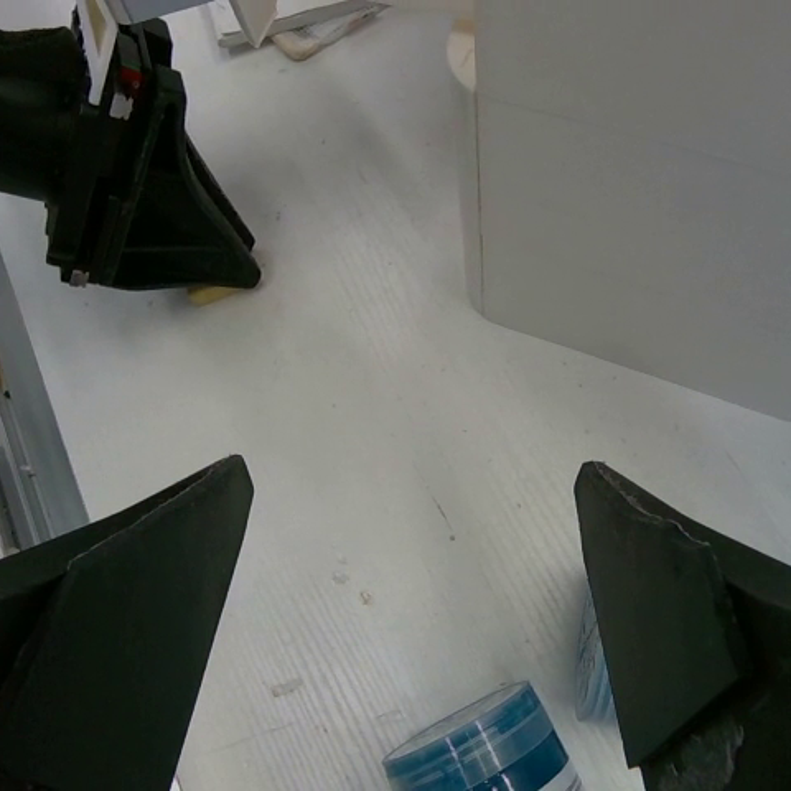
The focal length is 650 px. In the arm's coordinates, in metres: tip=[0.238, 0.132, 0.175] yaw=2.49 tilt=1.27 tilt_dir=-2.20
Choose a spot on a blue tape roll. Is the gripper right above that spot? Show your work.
Blue tape roll: at (480, 750)
Spot straight below the gripper: (444, 570)
Gap right in the picture ≈ 0.017 m
Gap up in the picture ≈ -0.068 m
Picture right, in the arm's axes = (cos(yaw), sin(yaw)) = (cos(2.49), sin(2.49)) = (-0.795, 0.606)
Picture up, in the arm's axes = (-sin(yaw), cos(yaw)) = (-0.606, -0.795)
Move = gap right × picture right + gap up × picture up = 0.017 × (-0.795, 0.606) + (-0.068) × (-0.606, -0.795) = (0.028, 0.064) m
Goal = tip + move = (0.238, 0.132) + (0.028, 0.064) = (0.266, 0.196) m
Length of the move = √(0.028² + 0.064²) = 0.070 m
Lined up (within 0.02 m)? 0.070 ≥ 0.02, so no
